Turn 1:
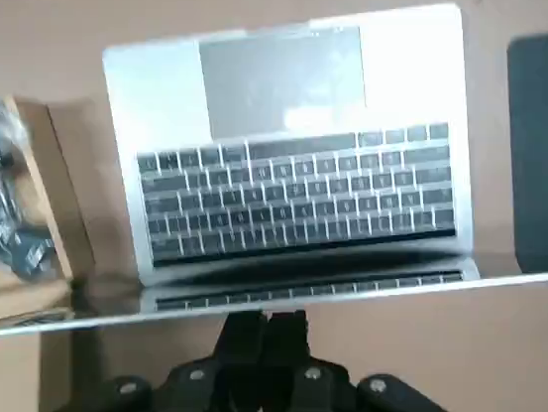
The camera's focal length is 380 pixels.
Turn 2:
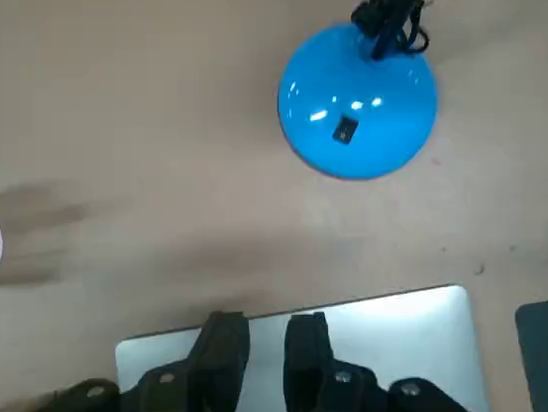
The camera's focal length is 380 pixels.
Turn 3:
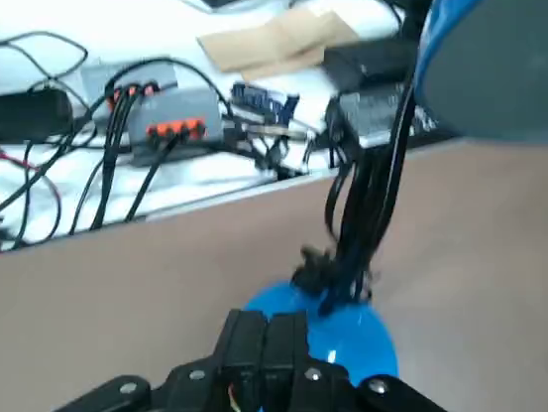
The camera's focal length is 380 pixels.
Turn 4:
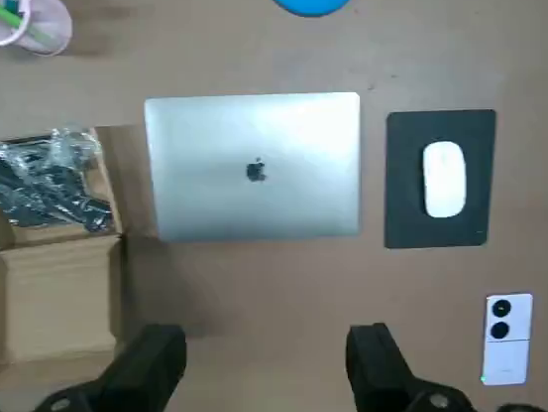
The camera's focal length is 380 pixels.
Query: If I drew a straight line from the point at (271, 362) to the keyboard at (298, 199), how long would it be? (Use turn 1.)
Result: Around 236 mm.
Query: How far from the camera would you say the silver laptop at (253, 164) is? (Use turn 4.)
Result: Around 567 mm.
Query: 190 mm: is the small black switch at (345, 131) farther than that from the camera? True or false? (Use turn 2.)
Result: True.
